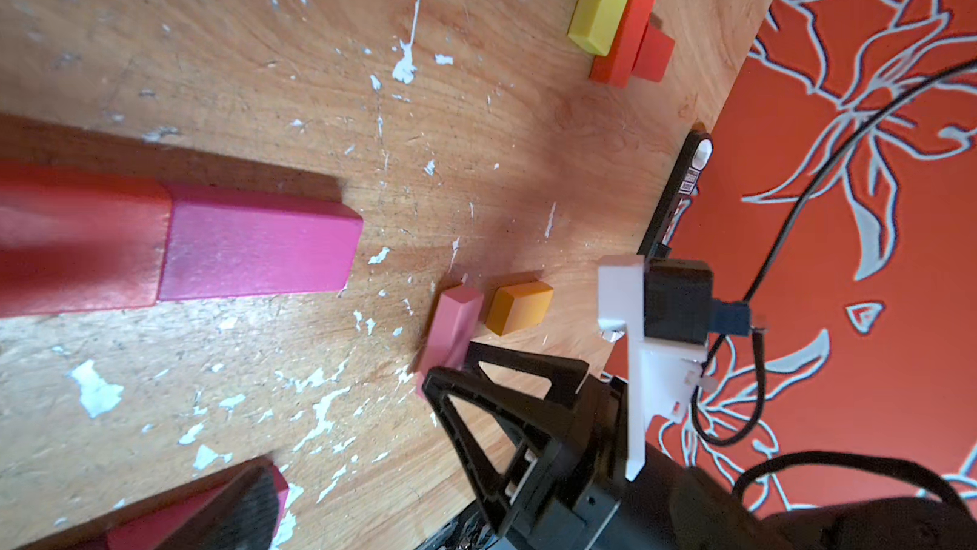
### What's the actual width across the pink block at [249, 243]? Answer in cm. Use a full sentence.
The pink block at [249, 243] has a width of 3.0 centimetres.

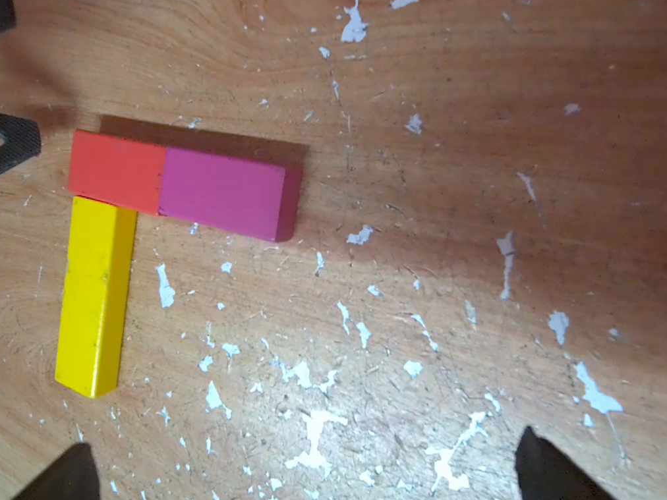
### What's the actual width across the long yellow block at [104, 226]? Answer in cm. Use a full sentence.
The long yellow block at [104, 226] has a width of 3.3 centimetres.

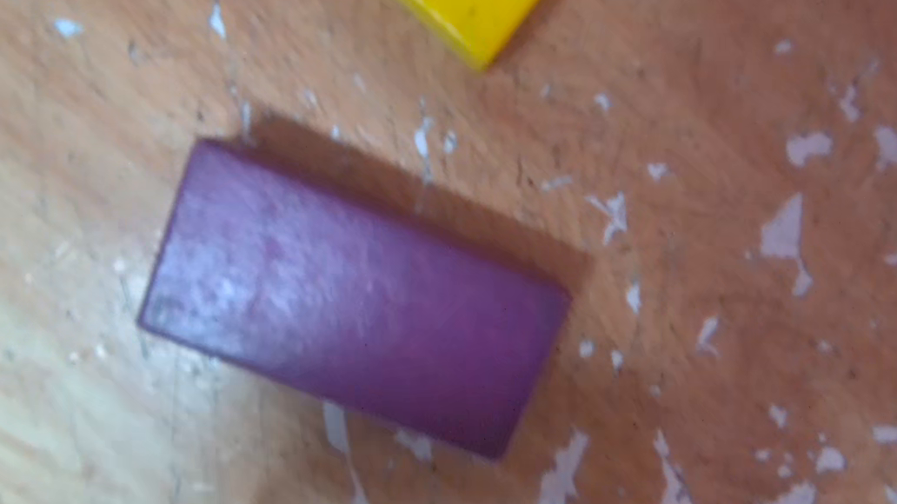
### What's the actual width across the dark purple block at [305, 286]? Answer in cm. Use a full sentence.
The dark purple block at [305, 286] has a width of 2.8 centimetres.

